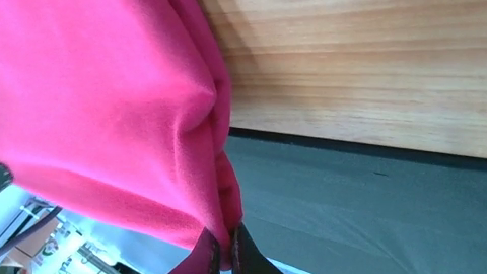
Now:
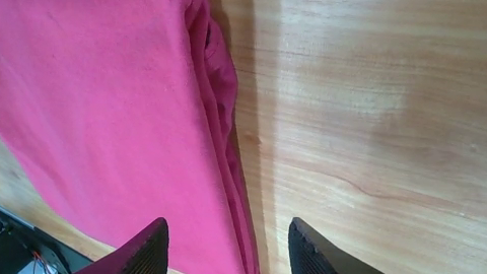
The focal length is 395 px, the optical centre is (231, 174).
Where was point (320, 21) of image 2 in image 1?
out of view
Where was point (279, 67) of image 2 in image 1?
out of view
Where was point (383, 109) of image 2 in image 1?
out of view
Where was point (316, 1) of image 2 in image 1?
out of view
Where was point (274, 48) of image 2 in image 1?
out of view
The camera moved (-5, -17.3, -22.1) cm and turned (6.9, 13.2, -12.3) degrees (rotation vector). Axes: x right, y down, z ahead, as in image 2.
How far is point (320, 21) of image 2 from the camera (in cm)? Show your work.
Same point in image 1: out of view, so can't triangulate
Estimated depth: about 13.7 cm
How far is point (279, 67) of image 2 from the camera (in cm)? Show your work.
Same point in image 1: out of view, so can't triangulate
Estimated depth: about 15.8 cm
